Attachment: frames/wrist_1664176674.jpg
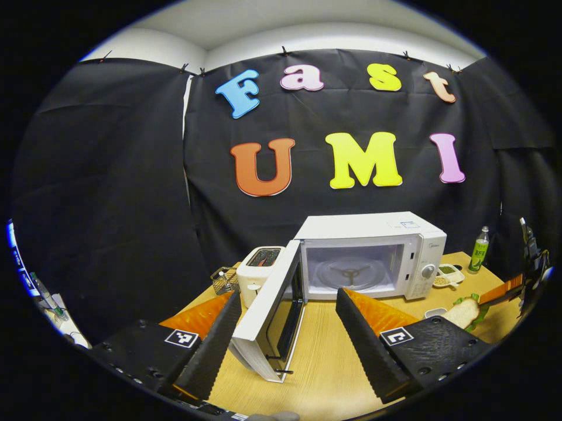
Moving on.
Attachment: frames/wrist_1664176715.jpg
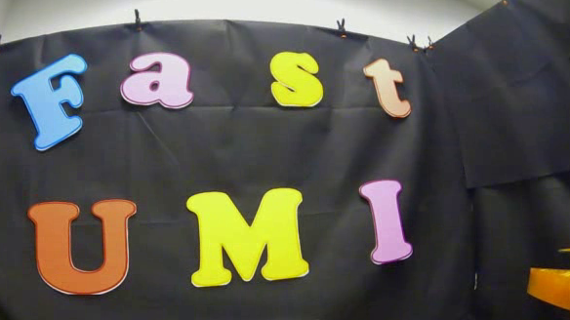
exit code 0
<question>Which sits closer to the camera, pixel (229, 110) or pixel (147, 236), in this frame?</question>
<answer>Pixel (147, 236)</answer>
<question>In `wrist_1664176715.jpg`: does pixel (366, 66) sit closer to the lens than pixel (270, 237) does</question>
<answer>Nope</answer>
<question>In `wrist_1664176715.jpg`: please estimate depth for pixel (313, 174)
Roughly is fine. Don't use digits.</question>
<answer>Ninety-seven centimetres</answer>
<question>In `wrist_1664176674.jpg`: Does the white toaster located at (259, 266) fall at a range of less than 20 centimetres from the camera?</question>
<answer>Nope</answer>
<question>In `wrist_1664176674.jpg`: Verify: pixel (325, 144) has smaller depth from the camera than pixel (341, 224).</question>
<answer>Nope</answer>
